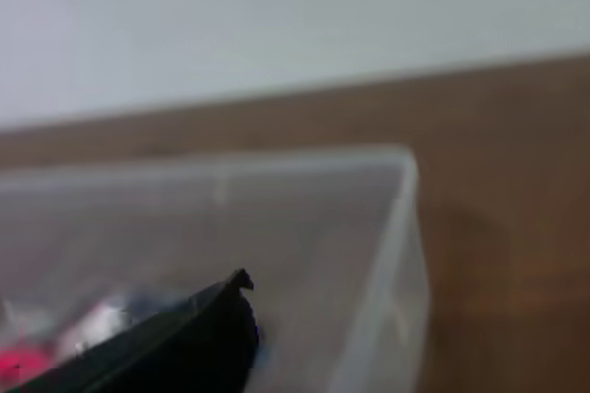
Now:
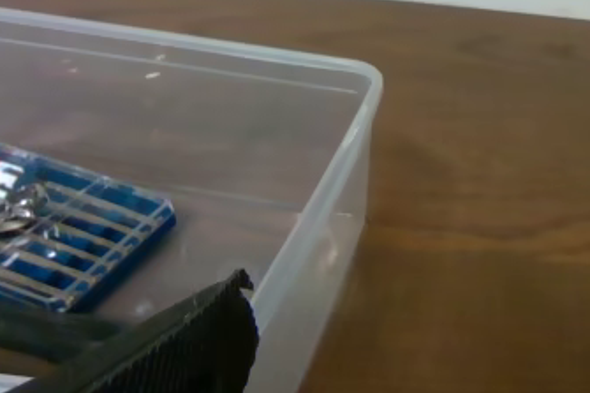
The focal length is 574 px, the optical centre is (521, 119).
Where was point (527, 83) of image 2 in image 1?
[563, 126]
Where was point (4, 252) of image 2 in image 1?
hidden
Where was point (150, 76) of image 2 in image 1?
[216, 202]
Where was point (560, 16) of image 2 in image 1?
[584, 51]
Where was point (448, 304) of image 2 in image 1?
[521, 361]
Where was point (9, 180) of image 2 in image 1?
[121, 322]
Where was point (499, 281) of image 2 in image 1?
[566, 329]
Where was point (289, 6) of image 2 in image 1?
[331, 101]
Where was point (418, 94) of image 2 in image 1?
[461, 160]
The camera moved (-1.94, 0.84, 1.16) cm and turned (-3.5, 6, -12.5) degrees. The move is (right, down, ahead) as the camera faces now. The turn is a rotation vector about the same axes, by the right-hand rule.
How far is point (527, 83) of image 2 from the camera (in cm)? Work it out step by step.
Match in image 1: (563, 126)
Lens distortion: small
Without the rotation = (563, 126) rotated by (3.5, -6, 12.5) degrees = (505, 94)
Shift in x = 505 - 527 = -22 px
Pixels from centre = 505 - 521 = -16 px
Depth = (focal length * move right - pixels from centre * move ahead) / shift = (574 * (-1.94) - (-16) * 1.16) / (-22) = (-1113.56 - (-18.56)) / (-22) = -1095 / (-22) = 49.8 cm
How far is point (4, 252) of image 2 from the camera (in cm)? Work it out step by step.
Match in image 1: hidden, so can't triangulate
Depth: about 27.1 cm
